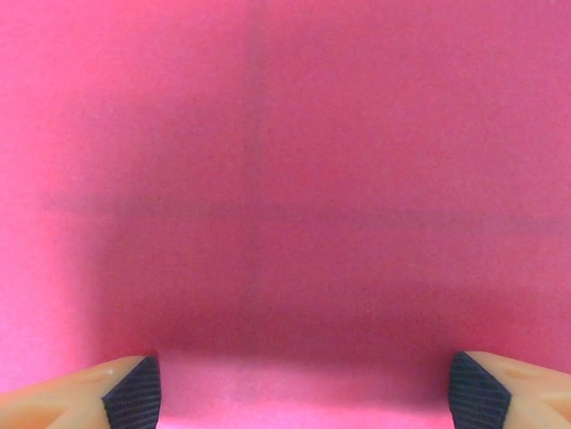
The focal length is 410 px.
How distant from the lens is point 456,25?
7.7cm

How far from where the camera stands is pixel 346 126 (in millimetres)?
81

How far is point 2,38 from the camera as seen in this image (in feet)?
0.266

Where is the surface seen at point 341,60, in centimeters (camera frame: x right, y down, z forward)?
(1.1, -3.0, 7.9)

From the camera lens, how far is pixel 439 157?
0.267 feet

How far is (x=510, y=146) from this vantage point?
8.0 centimetres

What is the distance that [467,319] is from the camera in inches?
3.45

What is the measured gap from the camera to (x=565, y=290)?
8.5cm

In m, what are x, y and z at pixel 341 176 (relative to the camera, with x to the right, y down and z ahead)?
(0.011, -0.008, 0.083)

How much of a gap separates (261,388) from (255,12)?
0.080 meters

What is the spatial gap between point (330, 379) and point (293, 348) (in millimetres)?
11

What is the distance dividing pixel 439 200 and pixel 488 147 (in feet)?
0.046

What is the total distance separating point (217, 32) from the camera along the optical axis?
0.079 metres

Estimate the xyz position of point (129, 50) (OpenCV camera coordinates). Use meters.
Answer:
(-0.030, -0.032, 0.080)

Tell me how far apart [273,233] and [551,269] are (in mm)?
60

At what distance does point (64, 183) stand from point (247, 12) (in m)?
0.051

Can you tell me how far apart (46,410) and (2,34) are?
0.233ft

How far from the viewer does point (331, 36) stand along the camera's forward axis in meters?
0.078
